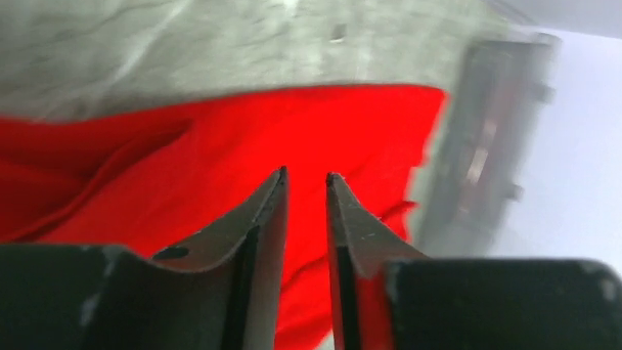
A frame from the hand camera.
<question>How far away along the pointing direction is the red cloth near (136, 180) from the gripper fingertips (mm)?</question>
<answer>13 mm</answer>
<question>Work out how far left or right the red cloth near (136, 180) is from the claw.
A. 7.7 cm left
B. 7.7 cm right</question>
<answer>A.</answer>
